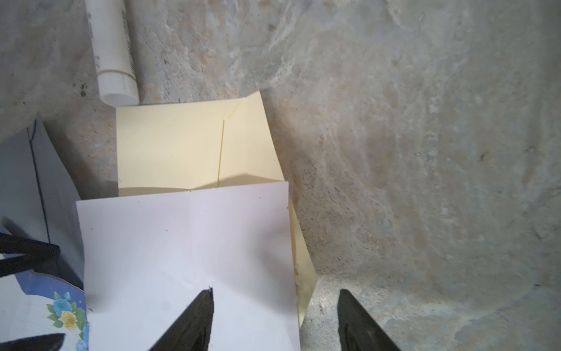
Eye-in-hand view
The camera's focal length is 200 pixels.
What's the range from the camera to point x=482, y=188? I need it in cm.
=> 11.8 centimetres
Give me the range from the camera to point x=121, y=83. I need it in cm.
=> 14.9 centimetres
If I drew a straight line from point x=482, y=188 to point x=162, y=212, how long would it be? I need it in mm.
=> 212 millimetres
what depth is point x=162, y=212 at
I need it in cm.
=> 14.8 centimetres
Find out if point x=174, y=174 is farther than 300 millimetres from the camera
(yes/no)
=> no
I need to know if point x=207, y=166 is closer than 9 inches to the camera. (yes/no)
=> yes
